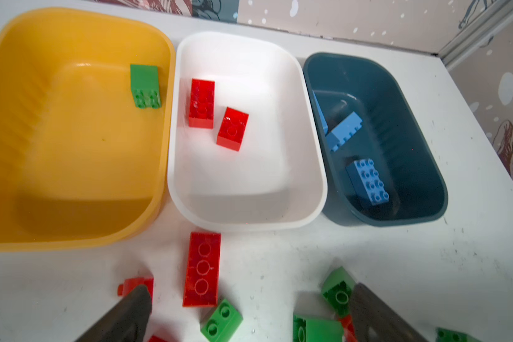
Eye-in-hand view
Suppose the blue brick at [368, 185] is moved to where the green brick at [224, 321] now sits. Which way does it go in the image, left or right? Left
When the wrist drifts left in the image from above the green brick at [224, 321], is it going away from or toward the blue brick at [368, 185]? Away from
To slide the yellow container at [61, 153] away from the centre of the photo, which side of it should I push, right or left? Right
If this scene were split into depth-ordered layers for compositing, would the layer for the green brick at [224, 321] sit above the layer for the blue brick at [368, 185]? Yes
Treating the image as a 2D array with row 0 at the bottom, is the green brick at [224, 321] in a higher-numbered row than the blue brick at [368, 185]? No
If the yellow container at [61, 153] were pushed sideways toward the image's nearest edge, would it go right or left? Left
